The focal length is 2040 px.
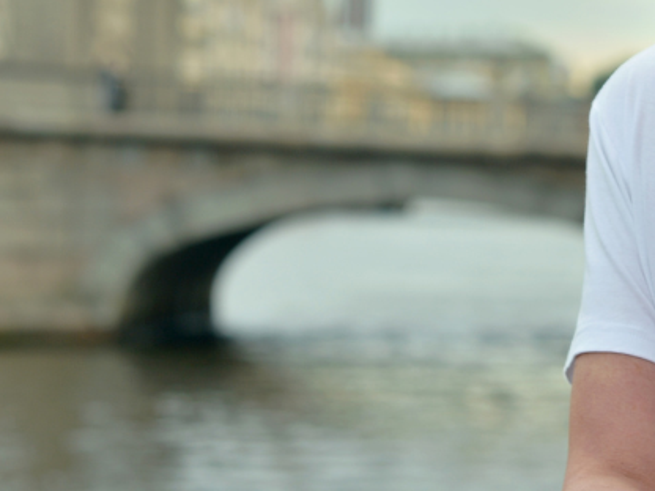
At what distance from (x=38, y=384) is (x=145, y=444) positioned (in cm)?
448

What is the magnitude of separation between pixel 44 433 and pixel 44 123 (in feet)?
26.5

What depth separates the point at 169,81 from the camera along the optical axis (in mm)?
28724

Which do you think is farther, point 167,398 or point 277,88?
point 277,88

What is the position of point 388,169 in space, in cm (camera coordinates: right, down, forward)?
(82, -104, 2771)

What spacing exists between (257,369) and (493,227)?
52.9 meters

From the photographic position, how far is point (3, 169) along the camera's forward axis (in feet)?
90.2

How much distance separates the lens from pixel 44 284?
27535mm

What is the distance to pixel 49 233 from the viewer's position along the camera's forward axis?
90.2ft

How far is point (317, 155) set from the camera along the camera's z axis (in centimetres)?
2789

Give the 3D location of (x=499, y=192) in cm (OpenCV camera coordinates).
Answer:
(229, -70, 2712)

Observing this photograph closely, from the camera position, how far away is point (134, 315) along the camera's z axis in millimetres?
28489

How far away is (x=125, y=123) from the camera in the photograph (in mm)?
27712

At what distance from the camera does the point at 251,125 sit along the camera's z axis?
91.0ft

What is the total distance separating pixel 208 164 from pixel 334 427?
7.80 meters

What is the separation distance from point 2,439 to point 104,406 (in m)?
2.33

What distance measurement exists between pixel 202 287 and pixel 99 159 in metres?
4.65

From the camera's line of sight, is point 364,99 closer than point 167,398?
No

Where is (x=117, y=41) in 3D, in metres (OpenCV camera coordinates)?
(-6.60, -6.43, 64.76)

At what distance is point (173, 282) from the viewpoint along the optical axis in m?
30.4
